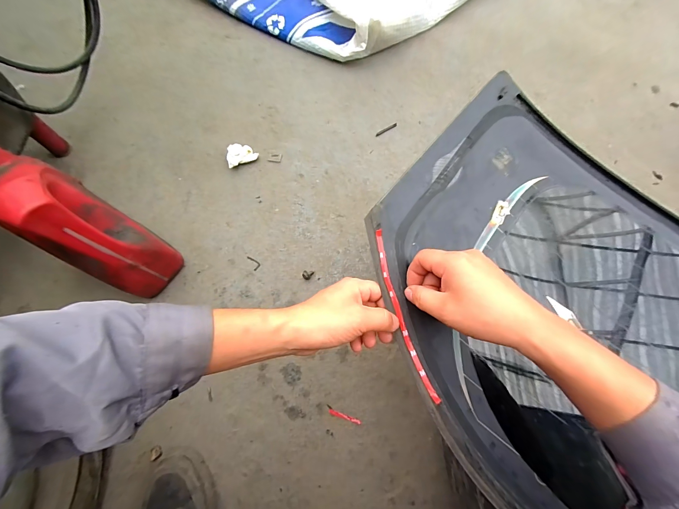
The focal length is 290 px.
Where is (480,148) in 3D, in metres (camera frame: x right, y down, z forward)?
(0.182, -0.137, 0.370)

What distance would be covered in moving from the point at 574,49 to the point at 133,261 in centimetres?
119.2

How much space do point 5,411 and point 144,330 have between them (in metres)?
0.073

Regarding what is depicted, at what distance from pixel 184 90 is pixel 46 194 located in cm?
54.4

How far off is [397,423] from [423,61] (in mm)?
883

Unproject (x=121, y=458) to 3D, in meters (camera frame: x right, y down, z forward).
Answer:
(-0.365, 0.342, 0.479)

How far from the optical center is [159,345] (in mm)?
209

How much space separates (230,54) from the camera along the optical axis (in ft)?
2.549

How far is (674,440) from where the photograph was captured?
0.590 feet

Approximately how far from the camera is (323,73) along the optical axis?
762 millimetres

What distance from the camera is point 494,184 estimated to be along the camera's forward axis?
14.53 inches

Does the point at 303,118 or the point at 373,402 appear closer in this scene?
the point at 373,402

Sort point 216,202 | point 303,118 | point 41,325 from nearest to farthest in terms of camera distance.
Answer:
1. point 41,325
2. point 216,202
3. point 303,118

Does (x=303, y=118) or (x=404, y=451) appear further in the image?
(x=303, y=118)

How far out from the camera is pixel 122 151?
66.2cm

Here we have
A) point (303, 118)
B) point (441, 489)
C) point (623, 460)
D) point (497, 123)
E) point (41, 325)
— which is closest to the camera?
point (41, 325)

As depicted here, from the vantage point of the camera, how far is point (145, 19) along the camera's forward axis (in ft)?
2.669

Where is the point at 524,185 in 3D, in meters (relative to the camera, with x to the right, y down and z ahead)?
(0.243, -0.091, 0.377)

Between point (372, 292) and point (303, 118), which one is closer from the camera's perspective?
point (372, 292)

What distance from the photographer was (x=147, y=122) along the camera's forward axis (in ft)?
2.296

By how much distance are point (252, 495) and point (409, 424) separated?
286mm

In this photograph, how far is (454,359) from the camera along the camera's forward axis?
12.26 inches

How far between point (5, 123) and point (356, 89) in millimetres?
718
